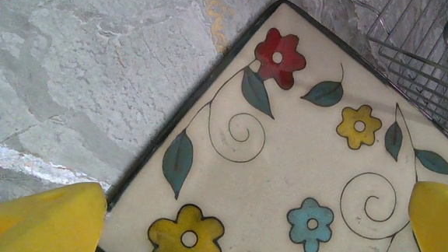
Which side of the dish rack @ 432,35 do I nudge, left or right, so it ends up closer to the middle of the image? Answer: right
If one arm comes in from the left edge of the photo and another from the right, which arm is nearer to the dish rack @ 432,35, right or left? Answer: right
